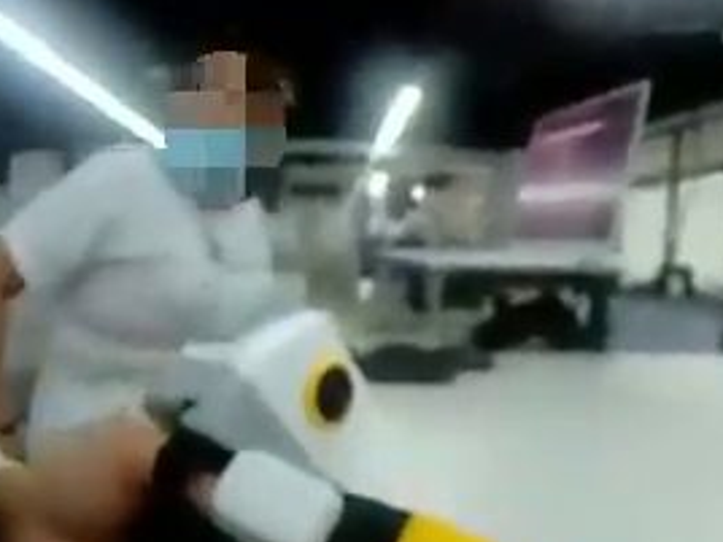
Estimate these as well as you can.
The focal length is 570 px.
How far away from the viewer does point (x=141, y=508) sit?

0.155 m

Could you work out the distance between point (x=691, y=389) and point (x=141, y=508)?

0.583 m

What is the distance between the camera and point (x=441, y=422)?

0.437 m

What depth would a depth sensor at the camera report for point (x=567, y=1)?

0.762 m

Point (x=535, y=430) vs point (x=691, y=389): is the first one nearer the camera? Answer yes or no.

yes

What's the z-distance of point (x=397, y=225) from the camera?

5.099 m

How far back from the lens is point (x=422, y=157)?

5.066 m

